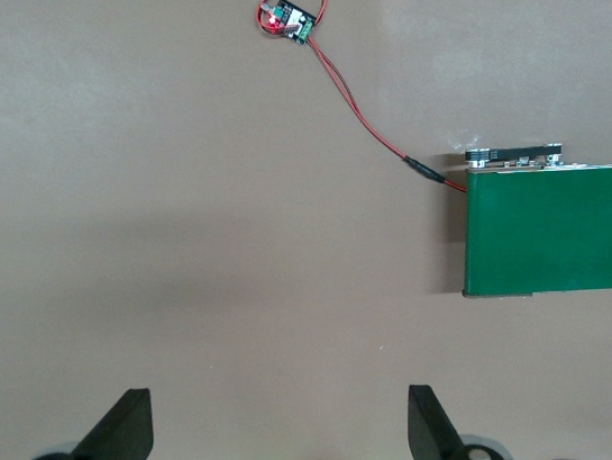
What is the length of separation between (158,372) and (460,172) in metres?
0.51

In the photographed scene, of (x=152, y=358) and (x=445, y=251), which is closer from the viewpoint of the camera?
(x=445, y=251)

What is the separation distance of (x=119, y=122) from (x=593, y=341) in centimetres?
71.8

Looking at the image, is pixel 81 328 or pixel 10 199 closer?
pixel 10 199

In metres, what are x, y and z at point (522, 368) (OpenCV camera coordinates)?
(0.316, 0.201, 0.626)

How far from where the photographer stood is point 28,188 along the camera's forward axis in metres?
0.58

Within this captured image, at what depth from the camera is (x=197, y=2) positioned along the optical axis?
52.4 centimetres

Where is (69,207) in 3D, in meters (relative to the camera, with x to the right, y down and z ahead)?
(-0.320, -0.030, 0.587)

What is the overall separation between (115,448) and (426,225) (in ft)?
1.68

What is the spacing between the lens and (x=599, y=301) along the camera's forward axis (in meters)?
0.60

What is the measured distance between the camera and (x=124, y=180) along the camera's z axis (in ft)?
1.89

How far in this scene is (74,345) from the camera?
0.63 metres

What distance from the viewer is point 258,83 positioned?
0.54 metres

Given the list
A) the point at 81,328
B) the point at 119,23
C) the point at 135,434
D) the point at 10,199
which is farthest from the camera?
the point at 81,328

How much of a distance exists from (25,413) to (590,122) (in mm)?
901

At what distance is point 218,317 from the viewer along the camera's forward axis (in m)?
0.62

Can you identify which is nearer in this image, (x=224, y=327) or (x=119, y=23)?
(x=119, y=23)

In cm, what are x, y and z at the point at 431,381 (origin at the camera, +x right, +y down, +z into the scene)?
(18.5, 22.3, 63.5)

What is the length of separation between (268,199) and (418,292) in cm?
24.3

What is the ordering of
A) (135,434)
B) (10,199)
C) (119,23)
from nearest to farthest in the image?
(135,434)
(119,23)
(10,199)

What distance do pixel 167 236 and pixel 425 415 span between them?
0.52 meters

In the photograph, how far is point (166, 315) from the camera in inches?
24.40

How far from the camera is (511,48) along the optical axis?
0.53 m
